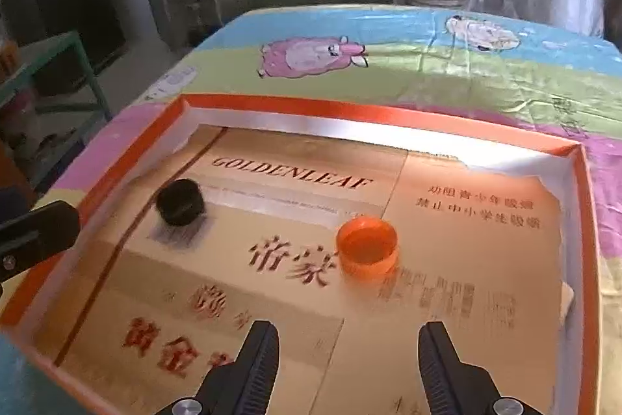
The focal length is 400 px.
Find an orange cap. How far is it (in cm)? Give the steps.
Position in the image: (367, 241)
Endpoints: (367, 215), (367, 278)
Apparent span = 278 - 215 = 63 px
Actual span ~ 3.3 cm
Depth = focal length * actual span / apparent span = 400 * 3.3 / 63 = 21.0 cm
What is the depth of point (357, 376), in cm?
16.9
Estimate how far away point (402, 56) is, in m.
0.37
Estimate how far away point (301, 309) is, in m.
0.19
